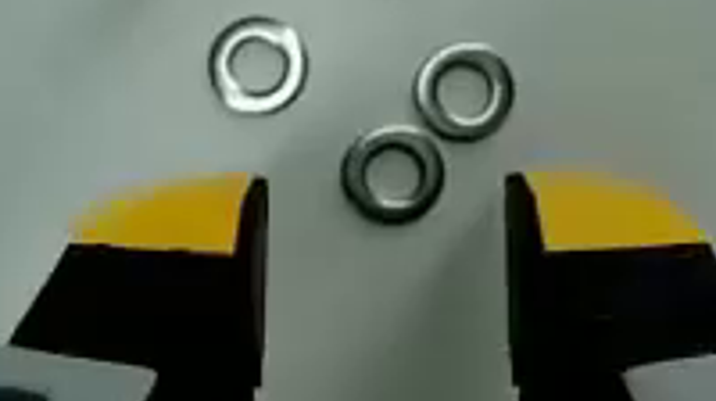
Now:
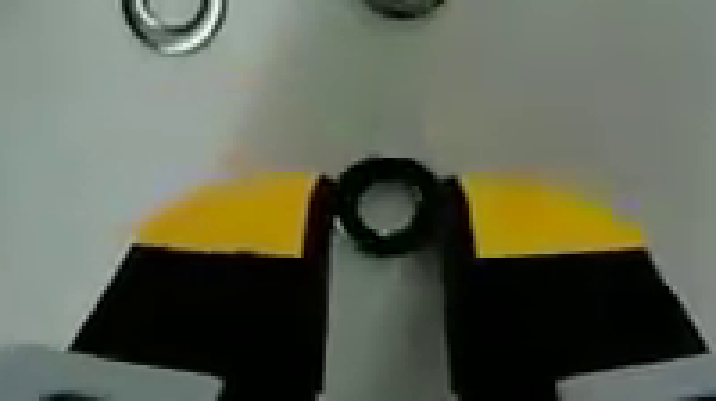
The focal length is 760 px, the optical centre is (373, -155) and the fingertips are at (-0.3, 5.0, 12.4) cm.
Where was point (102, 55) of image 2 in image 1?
[174, 97]
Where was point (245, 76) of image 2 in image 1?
[301, 148]
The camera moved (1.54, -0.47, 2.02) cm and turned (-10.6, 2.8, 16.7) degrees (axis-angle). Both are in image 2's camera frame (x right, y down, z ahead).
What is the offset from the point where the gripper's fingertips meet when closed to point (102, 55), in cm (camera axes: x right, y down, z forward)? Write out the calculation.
Same point in image 1: (174, 97)
Lens distortion: too large to triangulate
Estimated depth ~ 13.0 cm
Right of the camera ~ -5.0 cm
Down from the camera ~ 3.9 cm
From the fingertips = (right, down, depth) - fingertips = (-5.0, 3.9, 13.0) - (-0.3, 5.0, 12.4) = (-4.7, -1.1, 0.6) cm
Would closing now pinch that exact spot? maybe
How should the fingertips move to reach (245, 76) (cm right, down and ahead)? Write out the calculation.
Same point in image 1: (301, 148)
Lens distortion: too large to triangulate
Estimated depth ~ 12.9 cm
Right of the camera ~ -2.3 cm
Down from the camera ~ 4.1 cm
From the fingertips = (right, down, depth) - fingertips = (-2.3, 4.1, 12.9) - (-0.3, 5.0, 12.4) = (-2.0, -0.9, 0.5) cm
Would closing now pinch that exact spot? maybe
